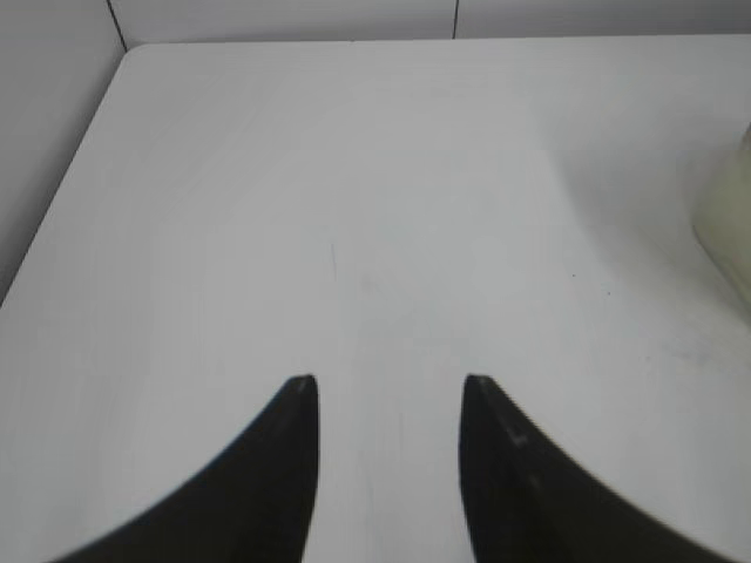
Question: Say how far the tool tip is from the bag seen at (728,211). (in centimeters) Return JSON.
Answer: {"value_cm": 37.6}

